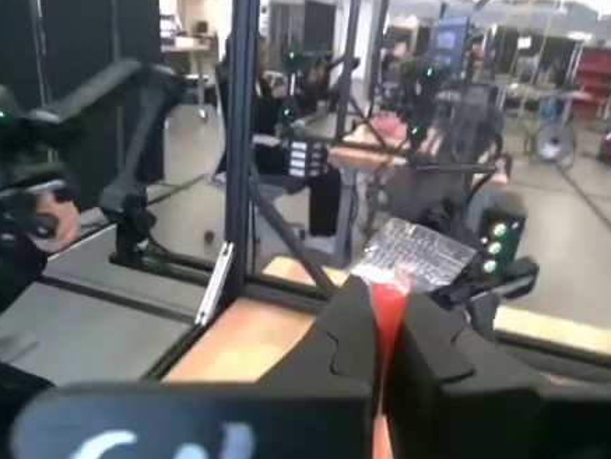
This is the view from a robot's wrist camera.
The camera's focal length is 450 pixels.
the surface at column 295, row 375 depth estimate: 0.060 meters.
extra depth of the surface at column 610, row 356 over the surface at column 497, row 356: 0.795 meters.
closer: the surface at column 231, row 237 or the surface at column 274, row 395: The surface at column 274, row 395.
